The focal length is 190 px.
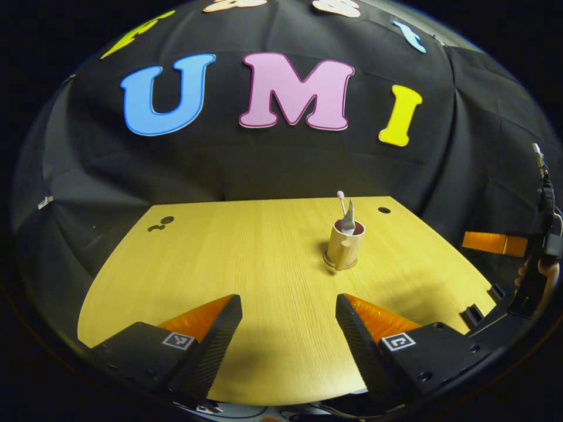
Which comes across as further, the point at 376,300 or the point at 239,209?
the point at 239,209

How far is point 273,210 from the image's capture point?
66.6 cm

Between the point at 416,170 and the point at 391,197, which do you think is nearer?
the point at 416,170

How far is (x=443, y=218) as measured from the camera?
2.315 ft

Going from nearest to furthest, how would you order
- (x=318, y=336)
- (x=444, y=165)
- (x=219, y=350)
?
(x=219, y=350) < (x=318, y=336) < (x=444, y=165)

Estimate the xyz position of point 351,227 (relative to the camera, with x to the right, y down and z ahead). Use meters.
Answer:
(0.144, 0.037, 0.368)

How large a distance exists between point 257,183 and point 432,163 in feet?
2.74

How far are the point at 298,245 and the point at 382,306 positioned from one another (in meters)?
0.28

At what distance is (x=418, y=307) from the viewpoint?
0.27 m

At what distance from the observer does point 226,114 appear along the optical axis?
18.70 inches

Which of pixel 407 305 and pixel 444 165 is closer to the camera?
pixel 407 305

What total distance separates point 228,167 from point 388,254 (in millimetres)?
587

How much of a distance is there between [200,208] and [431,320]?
0.80 metres

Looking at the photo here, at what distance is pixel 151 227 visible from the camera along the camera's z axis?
0.53m

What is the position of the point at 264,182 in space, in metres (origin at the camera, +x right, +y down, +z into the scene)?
(-0.061, -0.117, 0.671)

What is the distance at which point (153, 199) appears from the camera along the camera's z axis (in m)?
0.63

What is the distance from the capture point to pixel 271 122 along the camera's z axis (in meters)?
0.51

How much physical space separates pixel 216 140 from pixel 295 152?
262 millimetres

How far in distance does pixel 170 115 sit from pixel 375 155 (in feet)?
2.41

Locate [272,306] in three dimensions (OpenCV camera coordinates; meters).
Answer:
(-0.019, 0.204, 0.314)

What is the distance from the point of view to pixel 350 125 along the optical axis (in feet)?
1.80

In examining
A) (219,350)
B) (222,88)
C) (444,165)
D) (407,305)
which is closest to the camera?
(219,350)

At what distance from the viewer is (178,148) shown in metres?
0.52
